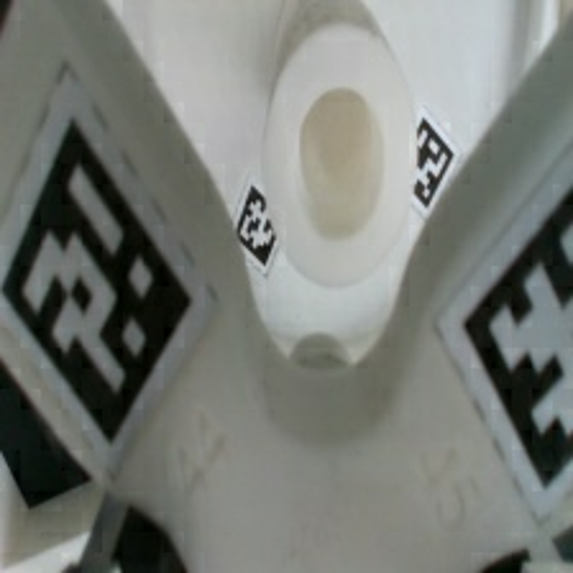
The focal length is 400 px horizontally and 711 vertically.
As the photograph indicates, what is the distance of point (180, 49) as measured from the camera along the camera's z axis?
19.8 centimetres

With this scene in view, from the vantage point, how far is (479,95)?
20.1 cm

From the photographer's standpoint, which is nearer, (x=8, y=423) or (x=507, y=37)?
(x=507, y=37)

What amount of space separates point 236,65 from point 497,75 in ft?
0.419

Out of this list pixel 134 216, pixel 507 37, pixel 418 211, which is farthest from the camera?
pixel 418 211

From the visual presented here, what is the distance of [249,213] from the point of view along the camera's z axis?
0.220 metres

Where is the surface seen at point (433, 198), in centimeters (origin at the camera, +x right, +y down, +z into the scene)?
(7.6, -2.5, 21.6)

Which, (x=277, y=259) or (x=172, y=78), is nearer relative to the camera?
(x=172, y=78)

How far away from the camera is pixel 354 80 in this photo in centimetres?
10.9

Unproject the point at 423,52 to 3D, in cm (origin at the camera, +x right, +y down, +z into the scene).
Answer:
(6.4, -6.3, 19.7)

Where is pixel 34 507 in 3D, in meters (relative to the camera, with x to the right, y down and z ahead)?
(-0.179, 0.089, 0.282)

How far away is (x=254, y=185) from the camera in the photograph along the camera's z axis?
216 mm

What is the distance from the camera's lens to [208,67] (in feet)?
0.656

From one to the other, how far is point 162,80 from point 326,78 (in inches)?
4.80

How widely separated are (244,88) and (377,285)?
9.6cm

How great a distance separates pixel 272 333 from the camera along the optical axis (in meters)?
0.239

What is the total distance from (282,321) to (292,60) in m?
0.138

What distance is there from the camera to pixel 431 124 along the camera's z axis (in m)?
0.206

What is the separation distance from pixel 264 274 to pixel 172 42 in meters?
0.083

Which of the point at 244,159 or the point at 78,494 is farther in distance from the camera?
the point at 78,494

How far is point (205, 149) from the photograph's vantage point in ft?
0.692

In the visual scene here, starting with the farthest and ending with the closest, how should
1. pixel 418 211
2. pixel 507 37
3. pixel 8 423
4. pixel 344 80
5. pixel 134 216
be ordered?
1. pixel 8 423
2. pixel 418 211
3. pixel 507 37
4. pixel 344 80
5. pixel 134 216

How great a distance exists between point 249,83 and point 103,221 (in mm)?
158
